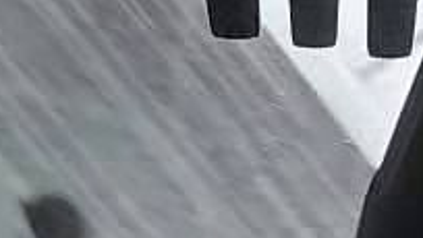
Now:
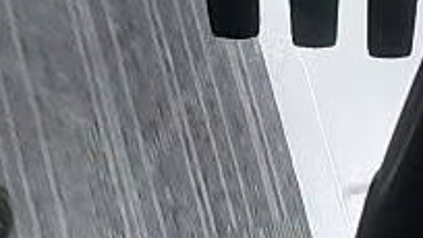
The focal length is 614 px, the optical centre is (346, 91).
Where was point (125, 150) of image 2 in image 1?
[149, 120]
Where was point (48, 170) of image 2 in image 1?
[93, 164]
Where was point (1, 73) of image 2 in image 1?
[10, 98]
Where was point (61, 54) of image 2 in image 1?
[53, 60]
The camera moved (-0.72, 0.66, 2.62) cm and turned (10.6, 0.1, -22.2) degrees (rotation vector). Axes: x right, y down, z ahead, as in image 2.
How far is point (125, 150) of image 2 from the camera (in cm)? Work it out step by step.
In image 1: (149, 120)
Lens distortion: small
Corrected for the turn = (149, 120) rotated by (-10.6, -0.1, 22.2) degrees = (127, 154)
Parallax in y = 154 - 150 = 4 px, too small to triangulate
Estimated depth ≈ 55.2 cm
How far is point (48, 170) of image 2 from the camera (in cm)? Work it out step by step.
In image 1: (93, 164)
Lens distortion: small
Corrected for the turn = (93, 164) rotated by (-10.6, -0.1, 22.2) degrees = (54, 174)
Parallax in x = 54 - 48 = 6 px, too small to triangulate
Estimated depth ≈ 52.3 cm
